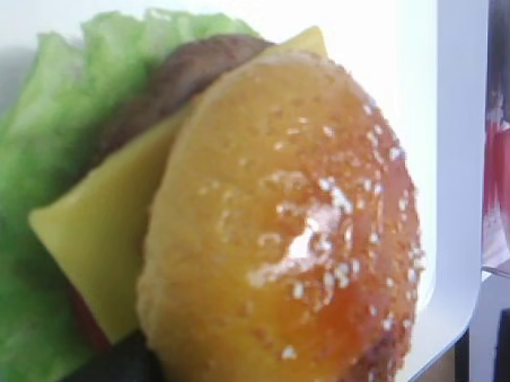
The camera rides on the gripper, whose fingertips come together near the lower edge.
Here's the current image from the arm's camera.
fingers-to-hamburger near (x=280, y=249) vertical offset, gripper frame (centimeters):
up 3.5
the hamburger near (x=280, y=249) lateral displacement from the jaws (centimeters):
left 1.1
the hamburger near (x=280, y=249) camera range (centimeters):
9.4
